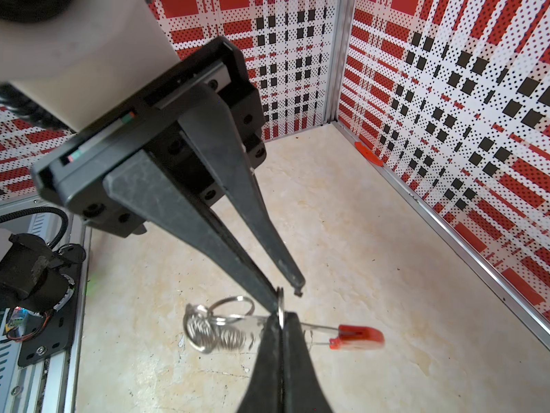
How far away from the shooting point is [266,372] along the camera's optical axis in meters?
0.066

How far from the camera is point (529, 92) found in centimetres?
33.9

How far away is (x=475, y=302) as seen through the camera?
0.413 meters

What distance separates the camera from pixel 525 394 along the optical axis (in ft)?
1.101

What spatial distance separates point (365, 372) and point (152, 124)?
42.7 cm

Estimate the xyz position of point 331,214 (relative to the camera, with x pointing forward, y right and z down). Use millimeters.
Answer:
(543, 134, 17)

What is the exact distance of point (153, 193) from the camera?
0.089m

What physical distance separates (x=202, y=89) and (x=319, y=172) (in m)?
0.552

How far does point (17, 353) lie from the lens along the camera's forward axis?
1.295 ft

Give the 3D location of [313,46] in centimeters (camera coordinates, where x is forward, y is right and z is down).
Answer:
(64.0, 11.0, -42.2)

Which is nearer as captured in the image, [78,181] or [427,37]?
[78,181]

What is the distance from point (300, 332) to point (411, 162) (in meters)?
0.636

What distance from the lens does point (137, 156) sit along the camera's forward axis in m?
0.088

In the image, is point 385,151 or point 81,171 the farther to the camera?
point 385,151

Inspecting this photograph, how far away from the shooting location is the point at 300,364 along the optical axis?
2.66 inches

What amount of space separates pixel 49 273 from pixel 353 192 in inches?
24.61

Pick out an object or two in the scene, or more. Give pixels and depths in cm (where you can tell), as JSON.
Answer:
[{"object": "red disc", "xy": [369, 155], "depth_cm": 68.1}, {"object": "small silver ring", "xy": [280, 304]}]

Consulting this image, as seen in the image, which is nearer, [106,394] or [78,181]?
[78,181]
